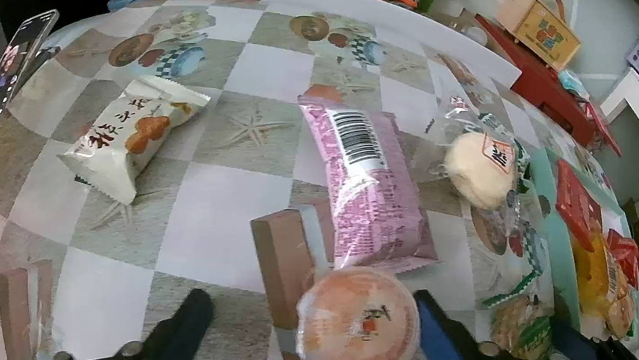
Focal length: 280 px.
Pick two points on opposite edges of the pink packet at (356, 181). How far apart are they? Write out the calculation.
Actual span ≈ 4.2 cm
Edge pixels: (327, 188), (408, 170)
Span in pixels = √((408 − 327)² + (188 − 170)²) = 83 px
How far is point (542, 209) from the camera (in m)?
0.204
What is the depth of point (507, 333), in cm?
12.9
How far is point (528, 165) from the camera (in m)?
0.196
